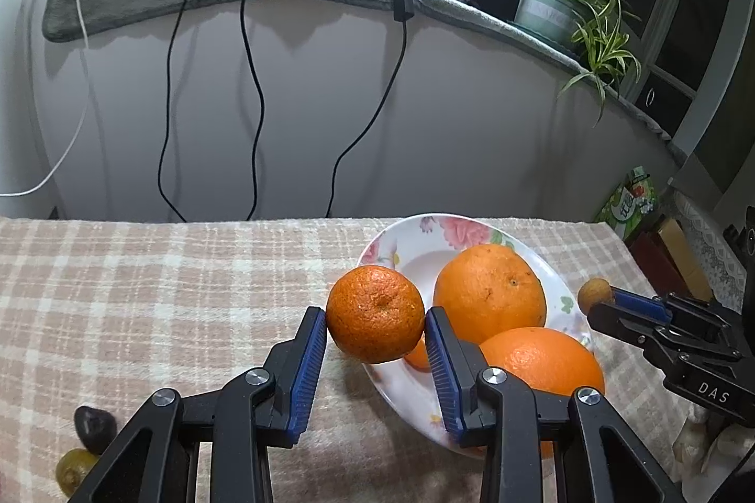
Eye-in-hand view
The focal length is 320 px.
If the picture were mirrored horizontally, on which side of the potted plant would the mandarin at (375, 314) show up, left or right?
right
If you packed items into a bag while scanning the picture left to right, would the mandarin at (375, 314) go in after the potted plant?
no
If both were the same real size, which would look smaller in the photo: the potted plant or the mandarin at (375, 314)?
the potted plant
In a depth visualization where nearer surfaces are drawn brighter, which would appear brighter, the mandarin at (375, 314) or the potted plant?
the mandarin
